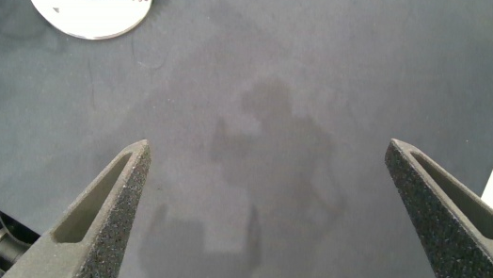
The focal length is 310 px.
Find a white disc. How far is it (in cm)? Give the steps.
Location: (101, 18)
Opposite edges: (43, 16), (144, 16)
Apparent size = 144 - 43 = 101 px
Physical size ≈ 10.7 cm
Distance from the camera = focal length · physical size / apparent size = 310 · 10.7 / 101 = 32.8 cm
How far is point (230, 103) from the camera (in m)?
0.37
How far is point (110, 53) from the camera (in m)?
0.35
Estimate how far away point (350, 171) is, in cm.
38.3
